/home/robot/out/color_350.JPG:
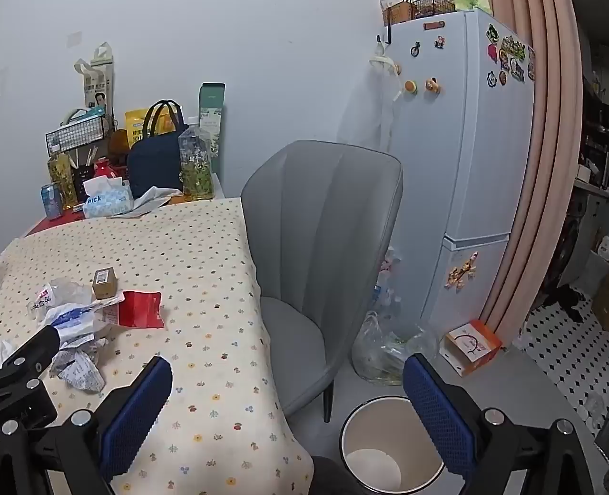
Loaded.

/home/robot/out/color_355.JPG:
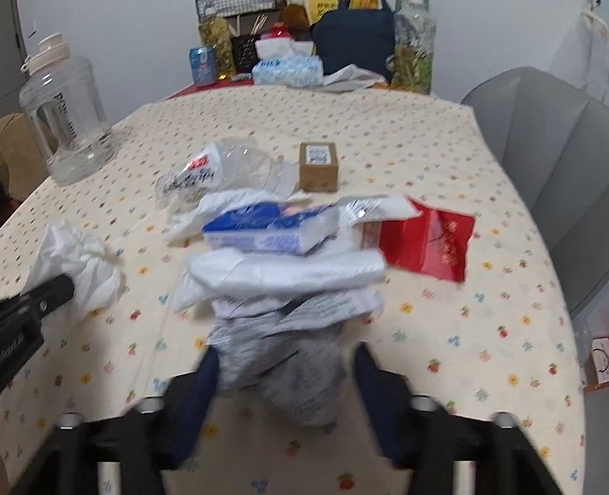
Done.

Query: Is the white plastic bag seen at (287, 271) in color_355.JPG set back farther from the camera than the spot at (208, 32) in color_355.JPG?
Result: No
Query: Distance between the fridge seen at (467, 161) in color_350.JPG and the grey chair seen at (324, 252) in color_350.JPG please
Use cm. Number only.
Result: 58.8
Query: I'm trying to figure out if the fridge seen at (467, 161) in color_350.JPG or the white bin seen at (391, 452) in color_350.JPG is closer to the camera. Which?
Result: white bin
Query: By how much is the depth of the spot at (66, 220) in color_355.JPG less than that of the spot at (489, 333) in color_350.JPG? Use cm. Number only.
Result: 94.4
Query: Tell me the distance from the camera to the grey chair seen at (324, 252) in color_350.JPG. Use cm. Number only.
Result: 72.5
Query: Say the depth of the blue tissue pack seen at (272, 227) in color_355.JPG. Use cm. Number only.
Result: 15.1
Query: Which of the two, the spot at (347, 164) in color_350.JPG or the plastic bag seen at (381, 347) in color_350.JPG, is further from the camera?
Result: plastic bag seen at (381, 347) in color_350.JPG
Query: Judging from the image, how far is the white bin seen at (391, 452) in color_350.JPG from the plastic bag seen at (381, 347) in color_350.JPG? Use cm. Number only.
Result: 44.5
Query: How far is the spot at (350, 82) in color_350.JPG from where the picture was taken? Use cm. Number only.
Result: 112.9
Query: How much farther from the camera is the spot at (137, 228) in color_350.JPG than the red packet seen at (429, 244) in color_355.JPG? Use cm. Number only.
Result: 40.2
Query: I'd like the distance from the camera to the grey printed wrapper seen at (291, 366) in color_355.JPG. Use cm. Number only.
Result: 10.3
